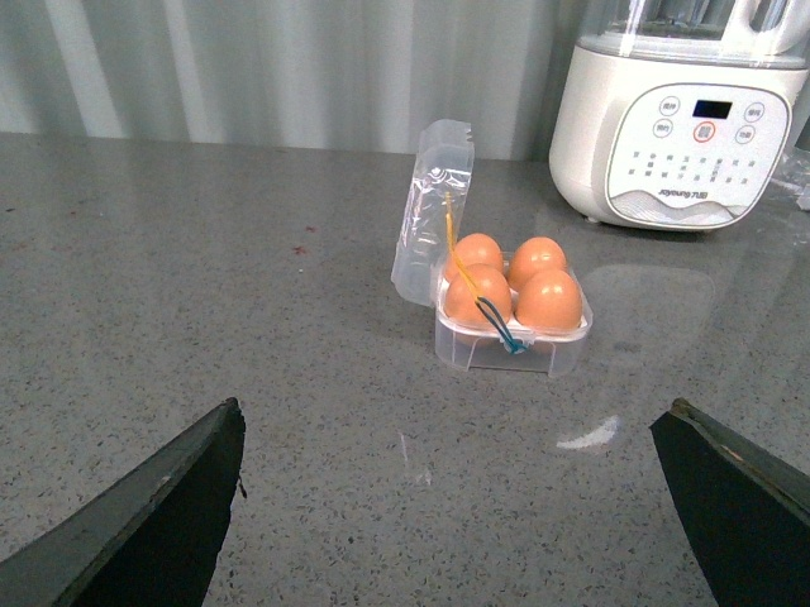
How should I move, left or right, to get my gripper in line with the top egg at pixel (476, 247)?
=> right
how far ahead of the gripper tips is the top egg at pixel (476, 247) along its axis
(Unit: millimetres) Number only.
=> 242
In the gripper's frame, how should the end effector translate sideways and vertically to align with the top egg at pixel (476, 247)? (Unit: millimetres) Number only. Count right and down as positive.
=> (41, 65)
